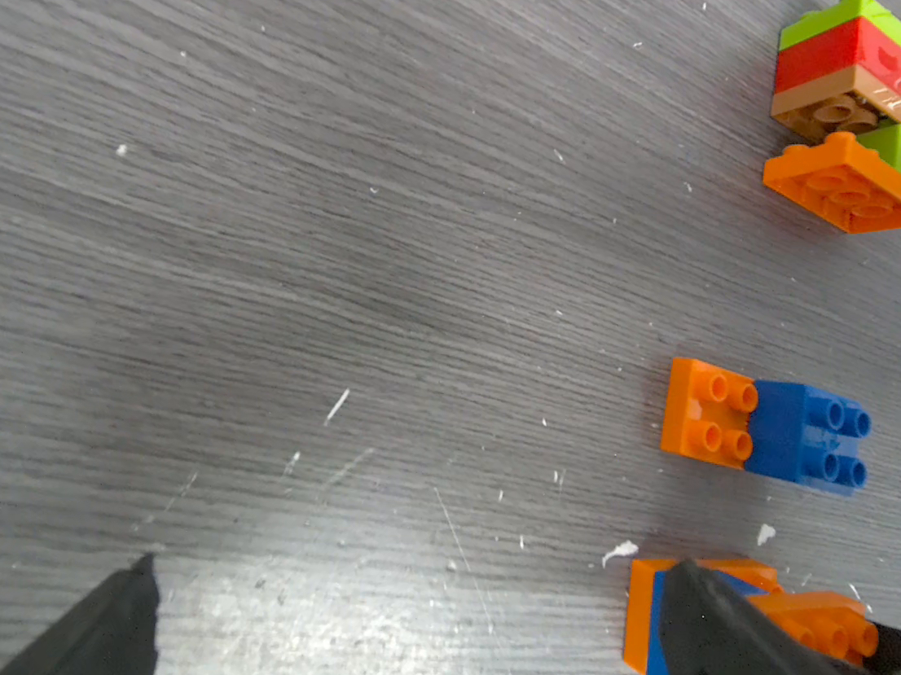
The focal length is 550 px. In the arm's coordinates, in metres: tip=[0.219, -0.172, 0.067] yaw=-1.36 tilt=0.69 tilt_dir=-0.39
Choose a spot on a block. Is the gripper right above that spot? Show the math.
Block: at (834, 177)
Spot straight below the gripper: (313, 517)
Offset right in the picture ~ 0.204 m
Offset up in the picture ~ 0.103 m
Picture right, in the arm's axes = (cos(yaw), sin(yaw)) = (cos(-1.36), sin(-1.36)) = (0.209, -0.978)
Picture up, in the arm's axes = (-sin(yaw), cos(yaw)) = (0.978, 0.209)
Move = offset right * picture right + offset up * picture up = 0.204 * (0.209, -0.978) + 0.103 * (0.978, 0.209) = (0.143, -0.178) m
Target = tip + move = (0.219, -0.172) + (0.143, -0.178) = (0.362, -0.350) m
Distance to move = sqrt(0.143**2 + (-0.178)**2) = 0.228 m
Lined up (within 0.02 m)? 0.228 >= 0.02, so no
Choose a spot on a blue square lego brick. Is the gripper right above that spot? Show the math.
Blue square lego brick: at (806, 425)
Spot straight below the gripper: (313, 517)
Offset right in the picture ~ 0.162 m
Offset up in the picture ~ 0.015 m
Picture right, in the arm's axes = (cos(yaw), sin(yaw)) = (cos(-1.36), sin(-1.36)) = (0.209, -0.978)
Picture up, in the arm's axes = (-sin(yaw), cos(yaw)) = (0.978, 0.209)
Move = offset right * picture right + offset up * picture up = 0.162 * (0.209, -0.978) + 0.015 * (0.978, 0.209) = (0.049, -0.155) m
Target = tip + move = (0.219, -0.172) + (0.049, -0.155) = (0.268, -0.327) m
Distance to move = sqrt(0.049**2 + (-0.155)**2) = 0.163 m
Lined up (within 0.02 m)? 0.163 >= 0.02, so no
